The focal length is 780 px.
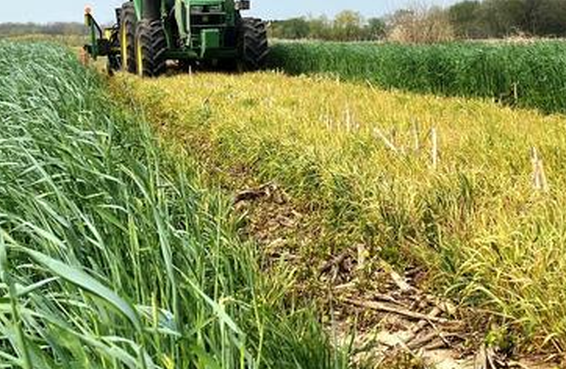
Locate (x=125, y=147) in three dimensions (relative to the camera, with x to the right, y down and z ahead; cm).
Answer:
(-79, -19, 399)

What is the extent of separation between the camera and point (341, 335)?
126 inches

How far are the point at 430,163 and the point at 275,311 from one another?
2.40 m

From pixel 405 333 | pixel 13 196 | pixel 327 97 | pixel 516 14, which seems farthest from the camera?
pixel 516 14

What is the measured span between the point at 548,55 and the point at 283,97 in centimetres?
400

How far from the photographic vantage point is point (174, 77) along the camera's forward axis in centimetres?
1374

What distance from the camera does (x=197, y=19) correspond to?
14.0 meters

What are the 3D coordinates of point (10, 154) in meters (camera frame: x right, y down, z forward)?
(-1.21, -0.14, 3.55)

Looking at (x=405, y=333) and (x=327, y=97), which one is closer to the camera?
(x=405, y=333)

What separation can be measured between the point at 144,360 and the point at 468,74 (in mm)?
11693

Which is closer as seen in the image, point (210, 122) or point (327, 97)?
point (210, 122)

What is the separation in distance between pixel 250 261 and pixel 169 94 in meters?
8.53

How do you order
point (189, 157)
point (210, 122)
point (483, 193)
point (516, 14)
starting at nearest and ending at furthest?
1. point (483, 193)
2. point (189, 157)
3. point (210, 122)
4. point (516, 14)

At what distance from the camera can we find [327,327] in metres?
3.19

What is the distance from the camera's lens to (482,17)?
136 feet

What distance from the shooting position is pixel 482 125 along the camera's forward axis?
6.83 metres

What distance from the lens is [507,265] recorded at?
324 cm

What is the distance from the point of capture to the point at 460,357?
298 centimetres

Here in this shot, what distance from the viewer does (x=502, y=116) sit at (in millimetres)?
8082

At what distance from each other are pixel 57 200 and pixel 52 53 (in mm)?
10681

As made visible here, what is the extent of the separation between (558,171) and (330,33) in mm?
40003

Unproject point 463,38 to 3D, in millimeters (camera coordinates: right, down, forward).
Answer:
(5356, -4333, 22545)

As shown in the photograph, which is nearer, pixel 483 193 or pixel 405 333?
pixel 405 333
